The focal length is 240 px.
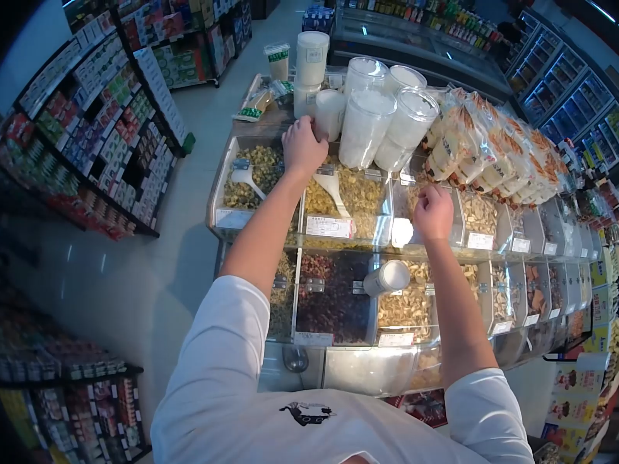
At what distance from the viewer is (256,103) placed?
60.3 centimetres

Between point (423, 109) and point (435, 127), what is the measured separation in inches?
6.21

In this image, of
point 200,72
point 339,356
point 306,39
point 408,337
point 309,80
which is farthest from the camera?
point 200,72

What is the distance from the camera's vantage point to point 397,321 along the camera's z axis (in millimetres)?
572

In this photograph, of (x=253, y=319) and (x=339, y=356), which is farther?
(x=339, y=356)

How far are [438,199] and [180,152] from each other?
2.149 meters

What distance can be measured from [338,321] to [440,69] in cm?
291.2

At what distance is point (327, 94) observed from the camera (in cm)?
44.4

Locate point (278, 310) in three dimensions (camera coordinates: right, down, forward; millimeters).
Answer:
(-80, 195, 570)

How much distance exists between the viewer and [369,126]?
391 mm

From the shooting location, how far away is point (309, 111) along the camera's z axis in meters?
0.523

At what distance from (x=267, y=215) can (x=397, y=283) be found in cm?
28.8

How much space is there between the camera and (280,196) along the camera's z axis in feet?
1.351

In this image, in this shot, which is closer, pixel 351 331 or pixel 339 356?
pixel 351 331

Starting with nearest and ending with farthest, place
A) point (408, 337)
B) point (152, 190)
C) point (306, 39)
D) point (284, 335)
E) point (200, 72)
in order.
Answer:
point (306, 39)
point (408, 337)
point (284, 335)
point (152, 190)
point (200, 72)

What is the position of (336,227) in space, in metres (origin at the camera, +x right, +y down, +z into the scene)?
(0.055, -0.010, 0.493)

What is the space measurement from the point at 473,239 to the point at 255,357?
54.9 centimetres

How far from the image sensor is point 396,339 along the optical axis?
0.523 metres

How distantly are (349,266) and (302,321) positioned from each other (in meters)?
0.195

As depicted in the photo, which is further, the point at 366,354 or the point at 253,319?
the point at 366,354

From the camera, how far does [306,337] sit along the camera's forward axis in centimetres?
52.3

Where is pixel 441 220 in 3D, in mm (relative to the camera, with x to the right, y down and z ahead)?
(273, -25, 441)

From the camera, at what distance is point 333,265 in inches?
24.51
